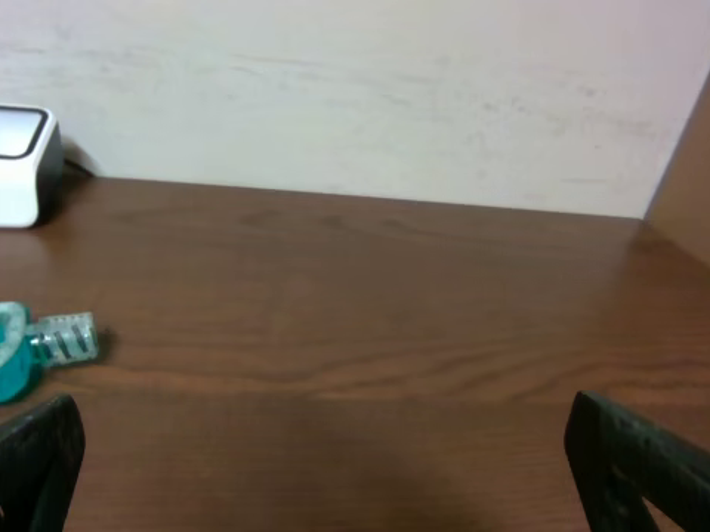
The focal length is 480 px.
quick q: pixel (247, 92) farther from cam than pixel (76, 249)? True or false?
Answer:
true
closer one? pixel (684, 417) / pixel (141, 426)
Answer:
pixel (141, 426)
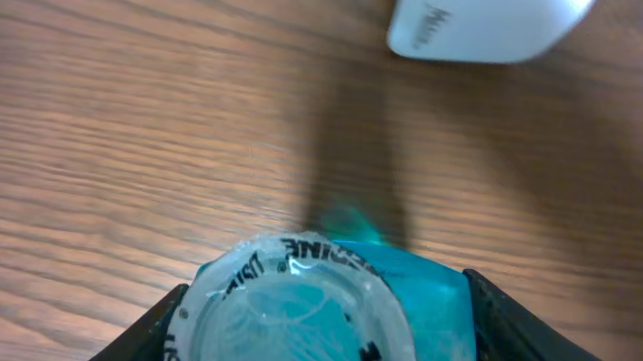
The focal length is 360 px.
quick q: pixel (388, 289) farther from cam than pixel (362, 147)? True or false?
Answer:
false
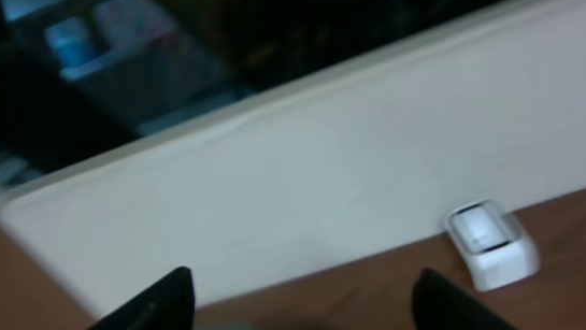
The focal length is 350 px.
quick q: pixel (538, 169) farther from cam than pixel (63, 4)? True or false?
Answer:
true
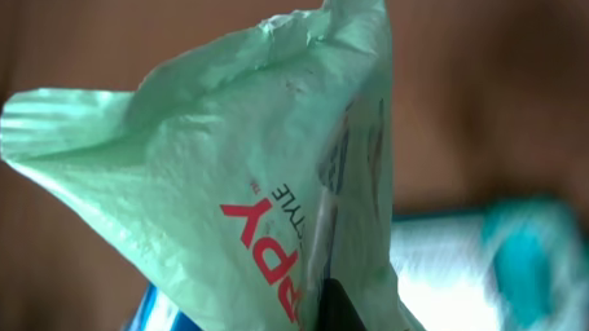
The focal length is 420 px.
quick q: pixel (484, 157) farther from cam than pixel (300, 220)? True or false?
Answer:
true
